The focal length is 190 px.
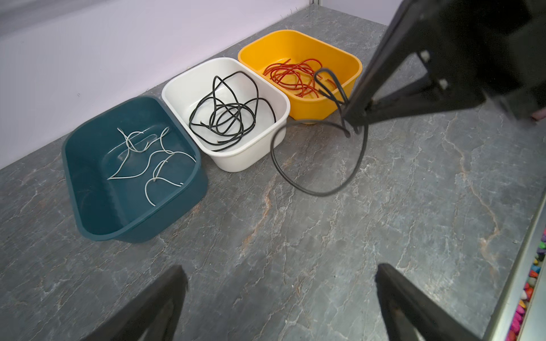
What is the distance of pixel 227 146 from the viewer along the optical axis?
35.4cm

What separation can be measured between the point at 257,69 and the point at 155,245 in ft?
1.321

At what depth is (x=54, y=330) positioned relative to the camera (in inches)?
9.24

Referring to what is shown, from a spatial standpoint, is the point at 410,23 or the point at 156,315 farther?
the point at 410,23

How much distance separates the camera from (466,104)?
0.115 m

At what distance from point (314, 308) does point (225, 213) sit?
0.166 meters

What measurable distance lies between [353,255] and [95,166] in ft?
1.477

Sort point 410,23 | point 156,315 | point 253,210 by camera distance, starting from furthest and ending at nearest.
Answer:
point 253,210 > point 410,23 > point 156,315

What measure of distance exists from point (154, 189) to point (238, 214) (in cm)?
15.4

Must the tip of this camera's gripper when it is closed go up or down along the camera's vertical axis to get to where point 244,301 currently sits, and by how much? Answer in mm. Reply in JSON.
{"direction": "down", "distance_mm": 101}

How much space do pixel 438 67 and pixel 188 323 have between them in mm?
320

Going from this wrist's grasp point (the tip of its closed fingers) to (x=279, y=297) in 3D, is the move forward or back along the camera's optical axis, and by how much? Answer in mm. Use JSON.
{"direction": "forward", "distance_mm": 138}

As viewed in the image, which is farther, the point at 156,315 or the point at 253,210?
the point at 253,210

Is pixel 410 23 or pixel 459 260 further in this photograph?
pixel 459 260

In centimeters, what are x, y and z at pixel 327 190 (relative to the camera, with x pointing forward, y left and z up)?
(30.1, -8.0, -3.3)

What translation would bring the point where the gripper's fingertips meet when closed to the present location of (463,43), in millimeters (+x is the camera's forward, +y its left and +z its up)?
(1, -93, 109)

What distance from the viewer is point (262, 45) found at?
0.451m

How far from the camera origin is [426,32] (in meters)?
0.097

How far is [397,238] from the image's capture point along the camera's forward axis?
256 mm

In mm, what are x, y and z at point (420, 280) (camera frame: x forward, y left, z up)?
(229, -172, -126)

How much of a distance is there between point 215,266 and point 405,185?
0.976 feet

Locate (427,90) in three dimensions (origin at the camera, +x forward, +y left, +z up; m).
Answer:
(0.133, -0.105, 0.051)

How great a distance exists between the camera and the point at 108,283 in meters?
0.257

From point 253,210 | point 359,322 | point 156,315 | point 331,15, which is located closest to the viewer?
point 156,315

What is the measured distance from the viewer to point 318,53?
1.402 ft

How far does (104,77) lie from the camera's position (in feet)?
1.478

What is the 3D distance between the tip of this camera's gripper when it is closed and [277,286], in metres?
0.169
